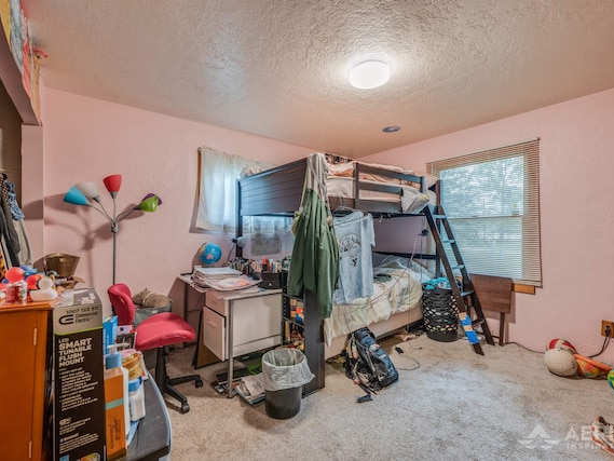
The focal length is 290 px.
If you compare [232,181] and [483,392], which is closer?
[483,392]

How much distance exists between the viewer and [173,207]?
3081 millimetres

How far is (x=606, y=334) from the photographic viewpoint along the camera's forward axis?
8.01ft

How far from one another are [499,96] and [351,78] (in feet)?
4.61

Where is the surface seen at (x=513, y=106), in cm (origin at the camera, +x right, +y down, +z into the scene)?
(196, -118, 274)

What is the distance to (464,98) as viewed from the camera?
102 inches

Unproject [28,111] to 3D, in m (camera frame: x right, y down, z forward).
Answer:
(-1.94, -0.83, 2.05)

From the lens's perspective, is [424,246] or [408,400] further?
[424,246]

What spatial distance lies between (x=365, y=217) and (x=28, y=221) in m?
2.73

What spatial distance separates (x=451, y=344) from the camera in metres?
3.05

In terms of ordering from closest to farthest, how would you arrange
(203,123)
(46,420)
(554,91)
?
(46,420), (554,91), (203,123)

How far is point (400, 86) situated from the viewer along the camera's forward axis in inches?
94.3

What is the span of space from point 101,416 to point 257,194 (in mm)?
2333

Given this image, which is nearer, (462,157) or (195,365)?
(195,365)

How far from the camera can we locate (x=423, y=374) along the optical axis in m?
2.44

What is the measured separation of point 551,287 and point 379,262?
1862mm

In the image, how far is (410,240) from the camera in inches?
153

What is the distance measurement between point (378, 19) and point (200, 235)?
2.58 m

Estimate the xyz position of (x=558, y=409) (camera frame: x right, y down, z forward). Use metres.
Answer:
(1.70, 1.21, 1.95)

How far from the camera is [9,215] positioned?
1507 millimetres

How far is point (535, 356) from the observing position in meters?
2.72

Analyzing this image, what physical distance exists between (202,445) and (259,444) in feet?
1.07

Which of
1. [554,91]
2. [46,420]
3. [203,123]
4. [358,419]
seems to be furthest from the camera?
[203,123]
